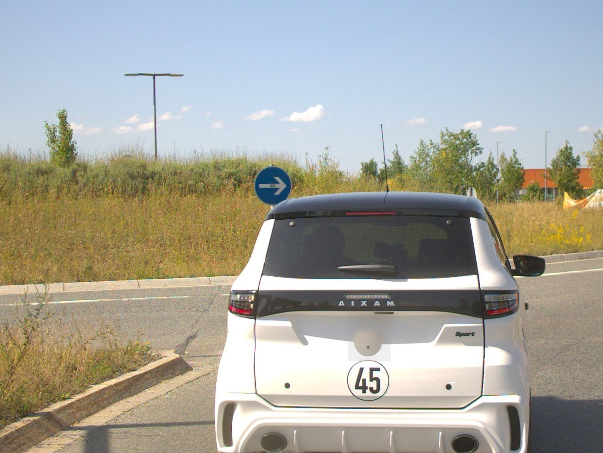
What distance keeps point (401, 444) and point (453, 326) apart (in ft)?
1.91

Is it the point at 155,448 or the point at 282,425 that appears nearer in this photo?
the point at 282,425

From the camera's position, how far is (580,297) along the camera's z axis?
15.5 m

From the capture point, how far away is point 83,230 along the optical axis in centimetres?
2127

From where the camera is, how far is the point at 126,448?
7447 millimetres

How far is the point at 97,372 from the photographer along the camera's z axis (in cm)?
928

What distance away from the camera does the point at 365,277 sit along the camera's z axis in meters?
5.90

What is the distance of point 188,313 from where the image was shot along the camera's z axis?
48.0ft

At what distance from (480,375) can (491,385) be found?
0.23 ft

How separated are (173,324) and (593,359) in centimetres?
479

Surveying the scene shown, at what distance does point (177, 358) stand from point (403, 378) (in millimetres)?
4645

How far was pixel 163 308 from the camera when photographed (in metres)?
15.0

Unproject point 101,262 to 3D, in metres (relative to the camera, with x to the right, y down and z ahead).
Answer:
(-2.87, 0.52, 18.48)

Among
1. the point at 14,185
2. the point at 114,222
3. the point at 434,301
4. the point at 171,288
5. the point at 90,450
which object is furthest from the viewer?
the point at 14,185

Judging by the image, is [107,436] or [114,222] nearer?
[107,436]

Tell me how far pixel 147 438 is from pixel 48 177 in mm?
18080

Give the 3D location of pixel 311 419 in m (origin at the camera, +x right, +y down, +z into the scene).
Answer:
(0.05, 0.88, 5.95)

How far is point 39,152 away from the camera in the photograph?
1116 inches

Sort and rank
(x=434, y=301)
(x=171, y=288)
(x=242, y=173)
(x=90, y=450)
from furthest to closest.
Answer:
(x=242, y=173) > (x=171, y=288) > (x=90, y=450) > (x=434, y=301)

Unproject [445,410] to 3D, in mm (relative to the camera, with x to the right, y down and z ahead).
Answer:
(651, 828, 5851)

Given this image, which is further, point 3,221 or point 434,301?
point 3,221

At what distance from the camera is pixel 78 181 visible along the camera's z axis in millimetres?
25069

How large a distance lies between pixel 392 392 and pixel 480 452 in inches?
19.1
